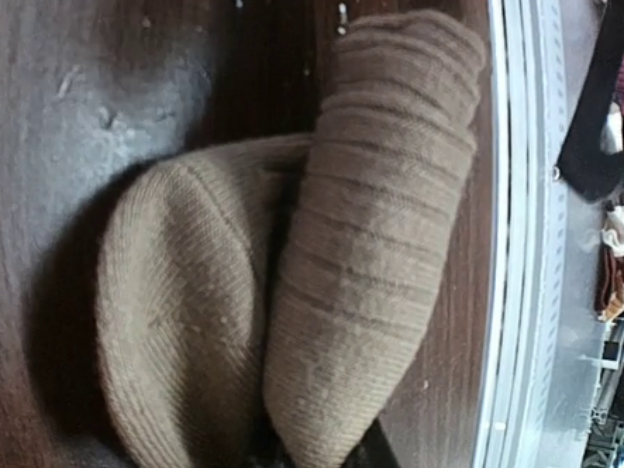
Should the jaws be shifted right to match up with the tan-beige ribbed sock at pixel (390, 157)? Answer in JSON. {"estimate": true}
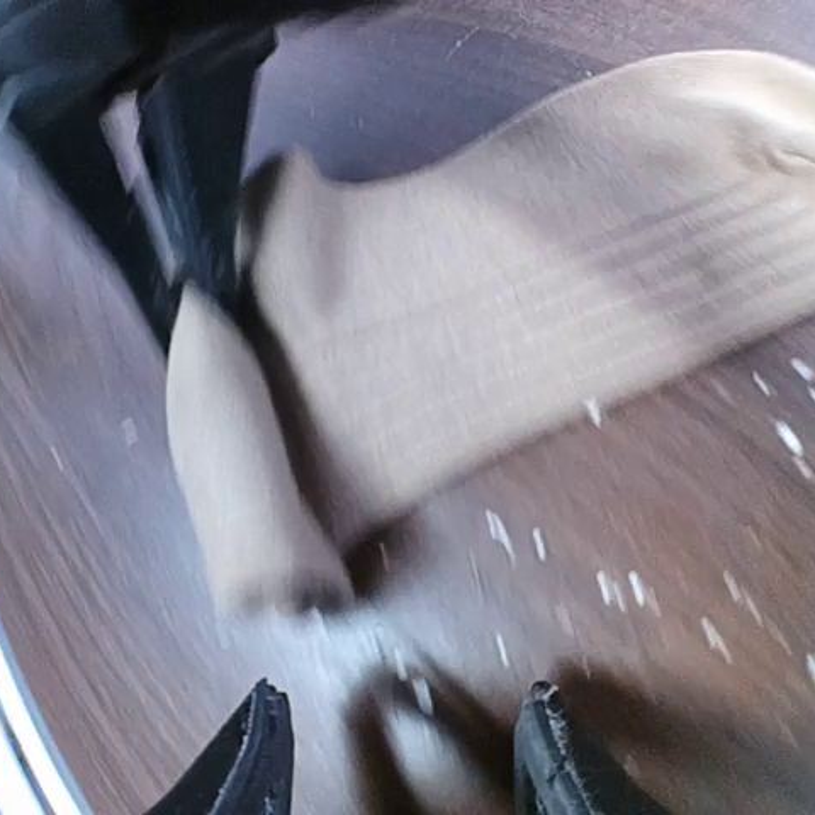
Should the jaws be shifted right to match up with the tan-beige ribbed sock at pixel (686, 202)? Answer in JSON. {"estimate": true}
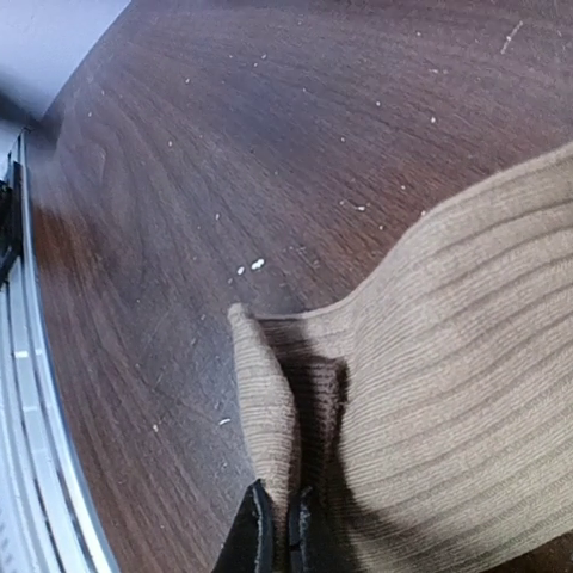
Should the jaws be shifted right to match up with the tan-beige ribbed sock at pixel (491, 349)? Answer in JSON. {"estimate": true}
